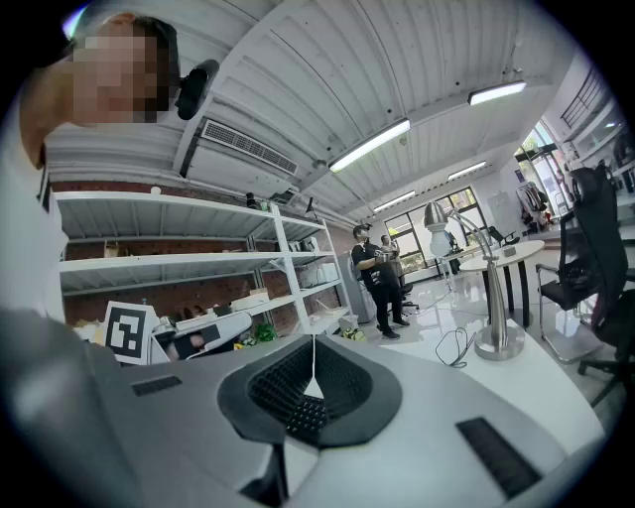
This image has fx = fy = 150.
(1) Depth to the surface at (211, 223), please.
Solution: 1.19m
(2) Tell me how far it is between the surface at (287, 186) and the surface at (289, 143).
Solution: 0.59m
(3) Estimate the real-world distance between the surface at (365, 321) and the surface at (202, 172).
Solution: 3.41m
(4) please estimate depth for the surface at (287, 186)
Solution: 2.02m
